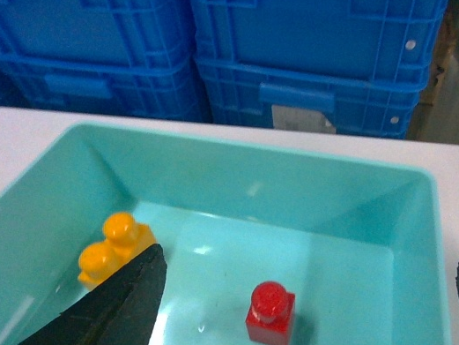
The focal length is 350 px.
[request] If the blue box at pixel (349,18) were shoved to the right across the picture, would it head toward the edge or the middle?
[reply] The edge
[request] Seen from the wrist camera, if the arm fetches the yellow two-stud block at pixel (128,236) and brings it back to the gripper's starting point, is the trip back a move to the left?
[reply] No
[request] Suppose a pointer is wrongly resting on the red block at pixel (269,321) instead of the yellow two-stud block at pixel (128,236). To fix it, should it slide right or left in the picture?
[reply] Left
